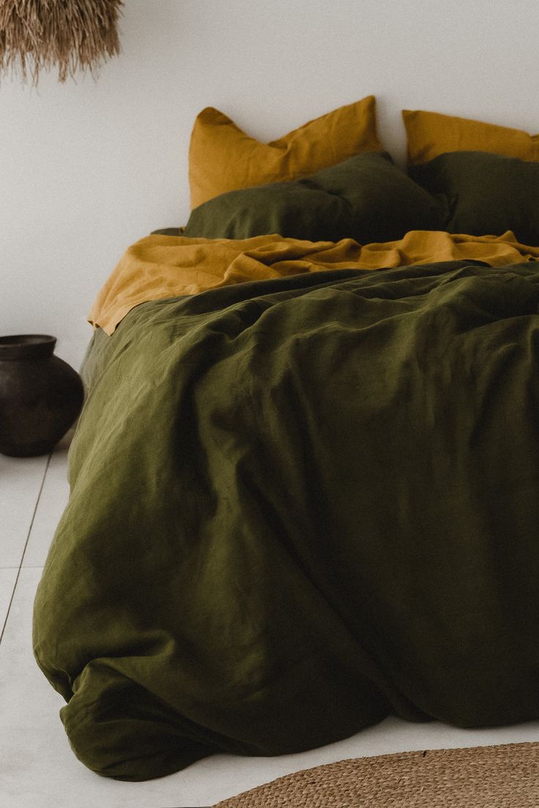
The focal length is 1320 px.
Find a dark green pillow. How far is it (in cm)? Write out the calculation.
Location: (324, 205)
Endpoints: (190, 217), (436, 200)
Size in the image = √((436 − 190)² + (217 − 200)²) = 247 px
Real size ≈ 67.2 cm
Distance = focal length × real size / size in the image = 1320 × 67.2 / 247 = 359.1 cm
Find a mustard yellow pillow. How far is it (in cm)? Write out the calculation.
Location: (278, 156)
Endpoints: (189, 166), (375, 129)
Size in the image = √((375 − 189)² + (166 − 129)²) = 190 px
Real size ≈ 56.7 cm
Distance = focal length × real size / size in the image = 1320 × 56.7 / 190 = 393.9 cm
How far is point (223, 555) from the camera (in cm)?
240.8
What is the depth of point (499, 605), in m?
2.432
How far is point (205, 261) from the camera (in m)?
3.260
